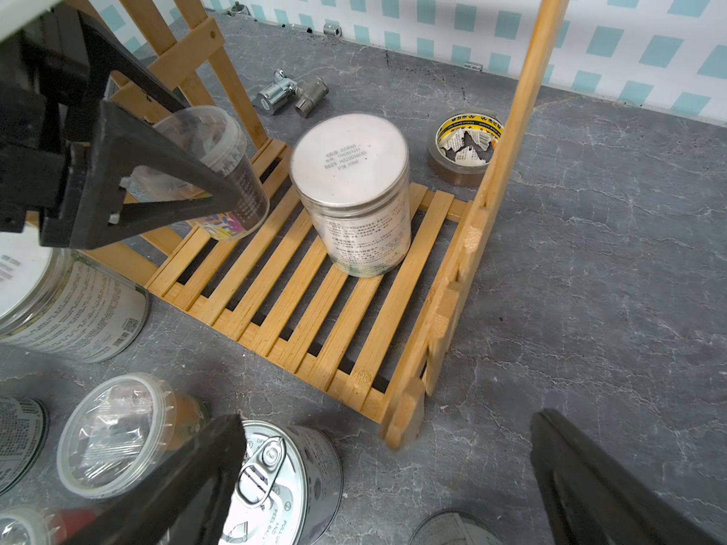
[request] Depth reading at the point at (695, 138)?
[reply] The depth is 0.318 meters.
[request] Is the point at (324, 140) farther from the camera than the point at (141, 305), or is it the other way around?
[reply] The point at (141, 305) is further away.
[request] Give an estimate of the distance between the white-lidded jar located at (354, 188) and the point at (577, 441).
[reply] Straight line: 0.173 meters.
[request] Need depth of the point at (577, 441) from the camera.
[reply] About 0.073 meters.
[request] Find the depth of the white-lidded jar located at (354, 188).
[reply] Somewhere near 0.206 meters.
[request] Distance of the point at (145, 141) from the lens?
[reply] 0.150 meters from the camera.
